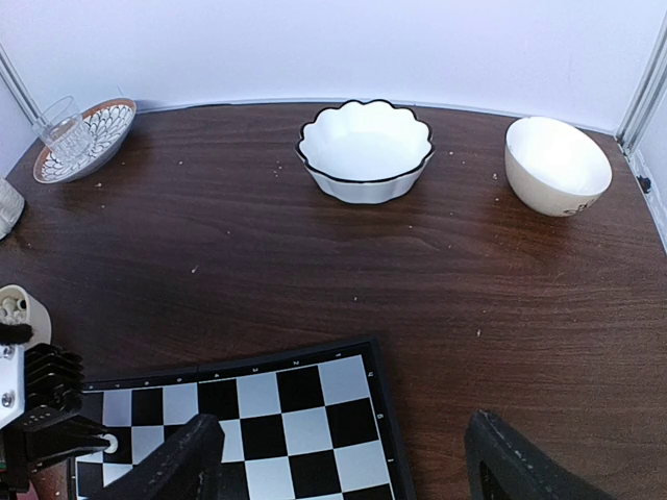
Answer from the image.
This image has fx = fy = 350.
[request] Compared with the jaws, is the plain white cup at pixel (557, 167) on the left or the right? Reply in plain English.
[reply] Compared with the jaws, the plain white cup at pixel (557, 167) is off to the right.
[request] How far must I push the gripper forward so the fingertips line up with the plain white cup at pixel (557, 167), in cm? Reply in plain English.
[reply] The plain white cup at pixel (557, 167) lies ahead of the gripper tips, along the gripper axis, by 28.1 cm.
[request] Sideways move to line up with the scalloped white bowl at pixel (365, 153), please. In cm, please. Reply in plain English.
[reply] Measured left/right from the fingertips, the scalloped white bowl at pixel (365, 153) sits 2.7 cm right.
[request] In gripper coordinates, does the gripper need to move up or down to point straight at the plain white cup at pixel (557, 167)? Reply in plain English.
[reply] In the gripper frame, pointing straight at the plain white cup at pixel (557, 167) requires the gripper to move up.
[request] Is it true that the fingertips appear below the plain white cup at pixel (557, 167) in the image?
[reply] Yes.
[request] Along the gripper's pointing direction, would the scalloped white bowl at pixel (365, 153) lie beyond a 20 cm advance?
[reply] Yes
